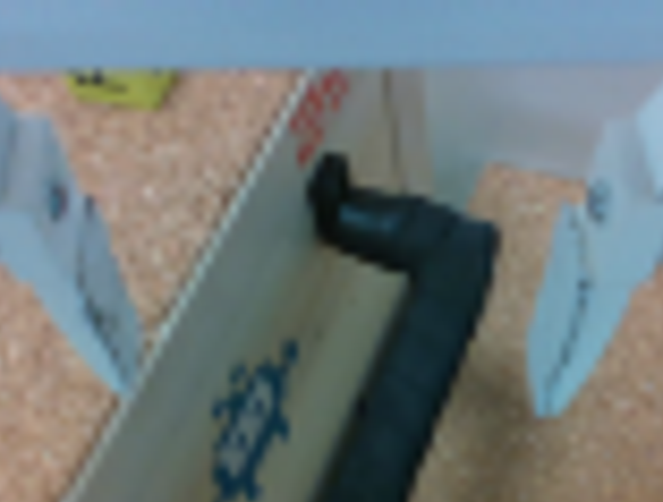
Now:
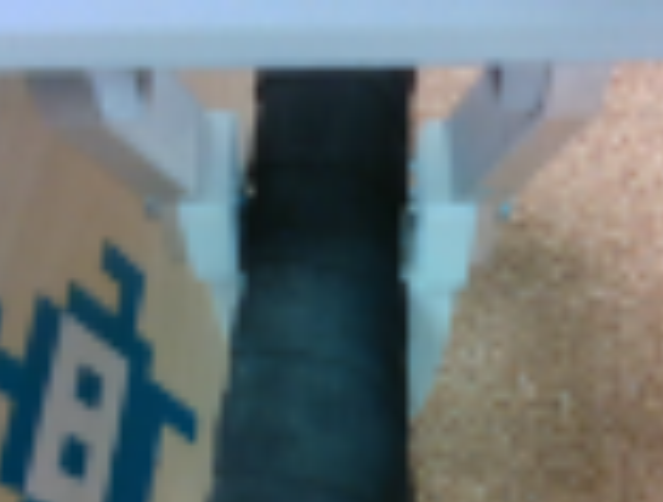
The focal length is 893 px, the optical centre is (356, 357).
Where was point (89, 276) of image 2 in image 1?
[278, 355]
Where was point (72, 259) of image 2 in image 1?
[275, 346]
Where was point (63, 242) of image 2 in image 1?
[275, 338]
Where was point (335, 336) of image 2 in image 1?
[395, 464]
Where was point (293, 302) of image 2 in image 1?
[383, 442]
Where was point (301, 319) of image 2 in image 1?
[384, 451]
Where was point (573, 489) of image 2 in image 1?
out of view
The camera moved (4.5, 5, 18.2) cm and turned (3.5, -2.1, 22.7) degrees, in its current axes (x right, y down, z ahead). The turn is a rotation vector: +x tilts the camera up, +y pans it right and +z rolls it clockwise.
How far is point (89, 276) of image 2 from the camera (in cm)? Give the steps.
In image 1: (278, 355)
Lens distortion: small
Without the rotation = (278, 355) rotated by (-3.5, 2.1, -22.7) degrees = (326, 432)
Parallax in x = 326 - 89 = 237 px
Pixels from centre = 326 - 356 = -30 px
Depth = (focal length * move right - pixels from centre * move ahead) / parallax = (893 * 4.5 - (-30) * 18.2) / 237 = (4018.5 - (-546)) / 237 = 4564.5 / 237 = 19.3 cm
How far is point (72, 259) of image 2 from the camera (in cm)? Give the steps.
In image 1: (275, 346)
Lens distortion: small
Without the rotation = (275, 346) rotated by (-3.5, 2.1, -22.7) degrees = (320, 425)
Parallax in x = 320 - 72 = 248 px
Pixels from centre = 320 - 356 = -36 px
Depth = (focal length * move right - pixels from centre * move ahead) / parallax = (893 * 4.5 - (-36) * 18.2) / 248 = (4018.5 - (-655.2)) / 248 = 4673.7 / 248 = 18.8 cm
